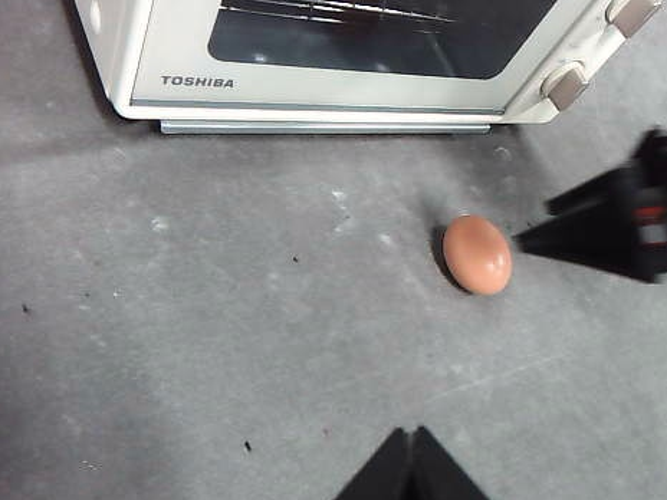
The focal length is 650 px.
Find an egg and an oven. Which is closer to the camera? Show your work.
Egg: pixel (476, 253), depth ≈ 45.0 cm
Oven: pixel (158, 29), depth ≈ 32.5 cm
Compare the depths: 32.5 < 45.0
Closer: oven
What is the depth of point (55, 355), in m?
0.308
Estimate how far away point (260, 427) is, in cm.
33.8
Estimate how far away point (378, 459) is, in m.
0.106
